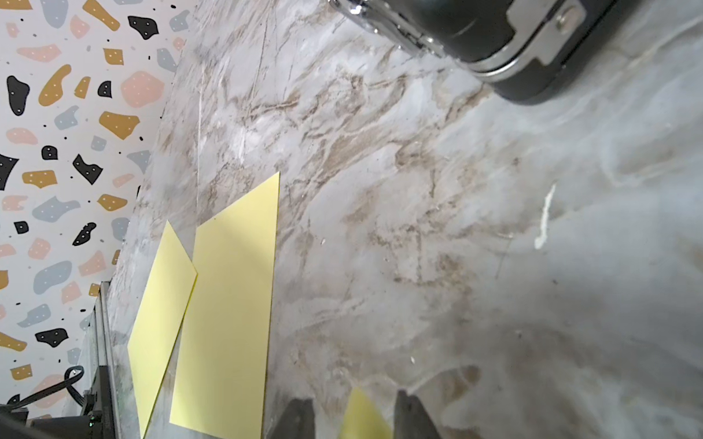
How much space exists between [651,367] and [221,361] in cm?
23.5

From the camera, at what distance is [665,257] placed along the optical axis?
91 mm

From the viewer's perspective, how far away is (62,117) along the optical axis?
58.9cm

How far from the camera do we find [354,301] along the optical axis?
0.172 m

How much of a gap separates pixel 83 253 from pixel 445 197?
0.702 m

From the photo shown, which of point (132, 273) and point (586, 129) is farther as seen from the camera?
point (132, 273)

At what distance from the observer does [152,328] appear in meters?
0.394

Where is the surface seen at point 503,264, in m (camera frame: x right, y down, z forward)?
(0.047, 0.013, 0.122)

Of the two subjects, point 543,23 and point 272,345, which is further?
point 272,345

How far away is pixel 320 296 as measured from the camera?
0.626 feet

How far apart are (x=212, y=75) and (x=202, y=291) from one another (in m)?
0.235

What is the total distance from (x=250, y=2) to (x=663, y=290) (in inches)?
15.66

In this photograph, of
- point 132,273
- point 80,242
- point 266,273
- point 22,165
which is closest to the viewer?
point 266,273

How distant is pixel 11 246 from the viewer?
1.972ft

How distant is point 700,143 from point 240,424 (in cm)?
23.2

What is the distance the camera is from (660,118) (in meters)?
0.096

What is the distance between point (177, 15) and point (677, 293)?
73.1cm

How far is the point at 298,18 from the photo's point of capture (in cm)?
27.9

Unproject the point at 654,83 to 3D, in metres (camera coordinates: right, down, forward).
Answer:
(0.079, -0.033, 0.098)

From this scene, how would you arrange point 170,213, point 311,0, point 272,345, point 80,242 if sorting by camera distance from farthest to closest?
point 80,242 > point 170,213 > point 311,0 > point 272,345

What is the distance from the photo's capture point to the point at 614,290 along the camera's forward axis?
98mm

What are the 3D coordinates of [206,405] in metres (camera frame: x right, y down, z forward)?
(-0.095, 0.113, 0.263)

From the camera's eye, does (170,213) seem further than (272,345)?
Yes
